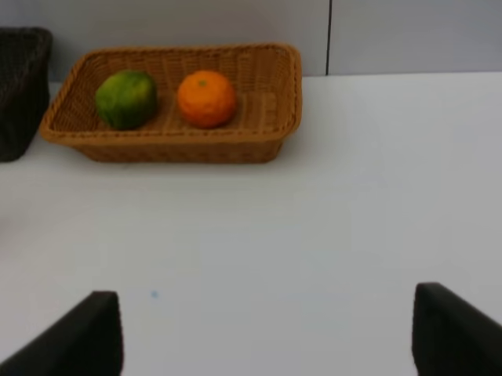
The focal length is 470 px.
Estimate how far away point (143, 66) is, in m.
0.650
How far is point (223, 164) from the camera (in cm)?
56.5
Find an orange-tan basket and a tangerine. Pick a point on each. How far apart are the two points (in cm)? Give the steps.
Orange-tan basket: pixel (63, 126), depth ≈ 56.1 cm
Tangerine: pixel (206, 97), depth ≈ 56.4 cm
Gap across the image ≈ 17.2 cm
Depth gap = 56.4 - 56.1 = 0.3 cm
Distance = √(gap across the image² + depth gap²) = √(17.2² + 0.3²) = 17.2 cm
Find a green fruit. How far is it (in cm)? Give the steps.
Position in the image: (125, 99)
Edge pixels: (95, 102), (157, 97)
Span in the image = √((157 - 95)² + (102 - 97)²) = 62 px
Actual span ≈ 7.5 cm
Distance from the camera = focal length × actual span / span in the image = 470 × 7.5 / 62 = 56.9 cm
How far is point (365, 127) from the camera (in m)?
0.597
